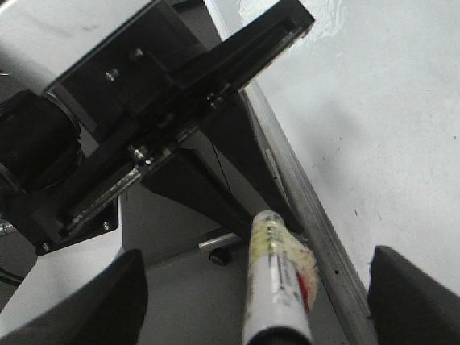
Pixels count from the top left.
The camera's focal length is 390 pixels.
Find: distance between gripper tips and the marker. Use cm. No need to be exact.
3 cm.
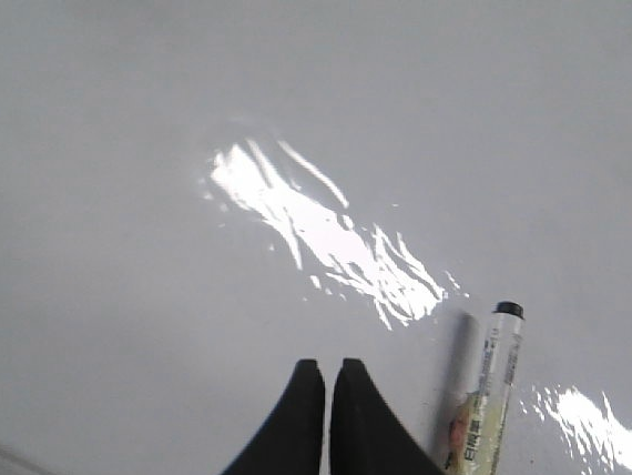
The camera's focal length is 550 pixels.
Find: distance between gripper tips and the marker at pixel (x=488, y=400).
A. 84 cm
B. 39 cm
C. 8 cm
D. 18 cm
D
